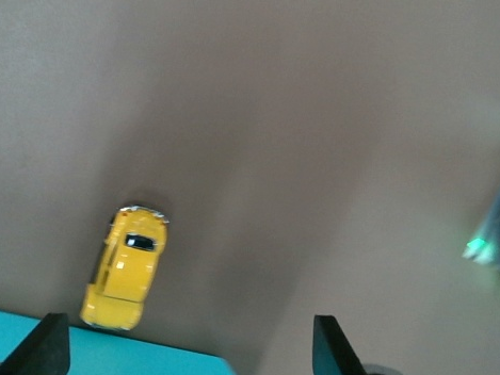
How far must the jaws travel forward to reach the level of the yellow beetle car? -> 147 mm
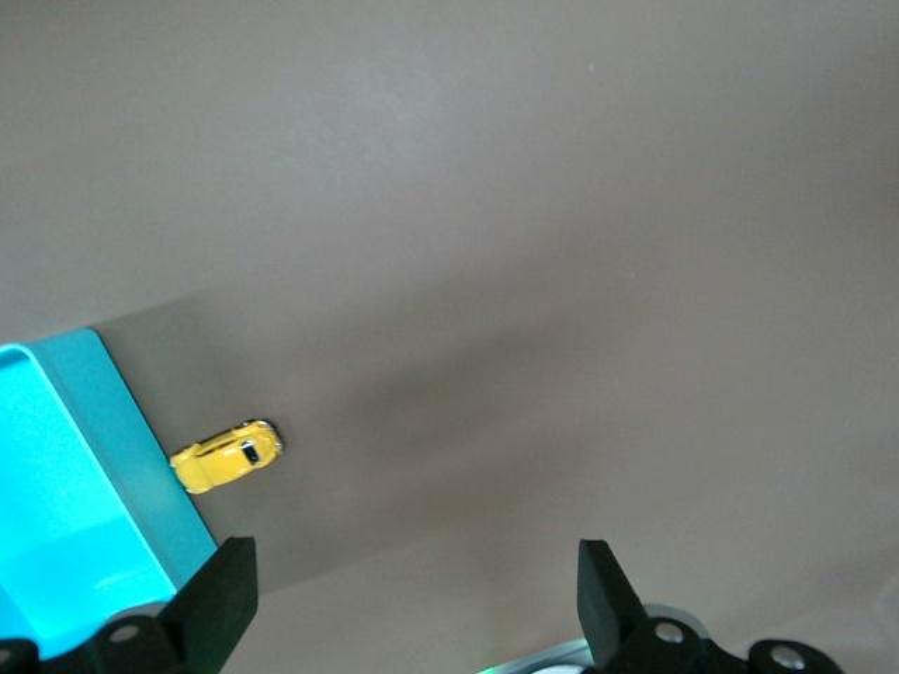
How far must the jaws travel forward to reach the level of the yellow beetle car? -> 349 mm
